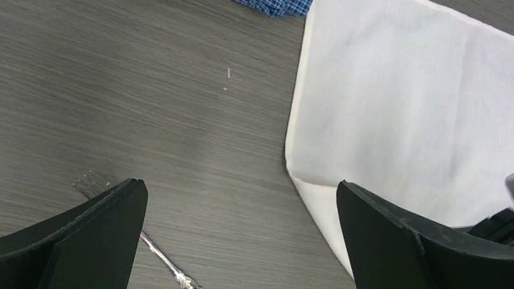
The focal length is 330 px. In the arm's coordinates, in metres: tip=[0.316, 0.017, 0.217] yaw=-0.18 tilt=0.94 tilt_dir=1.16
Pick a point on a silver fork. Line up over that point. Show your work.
Silver fork: at (92, 184)
Going straight down, the gripper lands at: (183, 168)
Offset right in the image ≈ -0.086 m
Offset up in the image ≈ -0.014 m
Image right, in the arm's axes = (cos(yaw), sin(yaw)) = (cos(-0.18), sin(-0.18)) = (0.984, -0.179)
Image up, in the arm's axes = (-sin(yaw), cos(yaw)) = (0.179, 0.984)
Move = offset right × image right + offset up × image up = -0.086 × (0.984, -0.179) + (-0.014) × (0.179, 0.984) = (-0.087, 0.002) m
Goal = tip + move = (0.316, 0.017) + (-0.087, 0.002) = (0.229, 0.019) m
Length of the move = √((-0.087)² + 0.002²) = 0.087 m
Lined up before the move (within 0.02 m)? 0.087 ≥ 0.02, so no
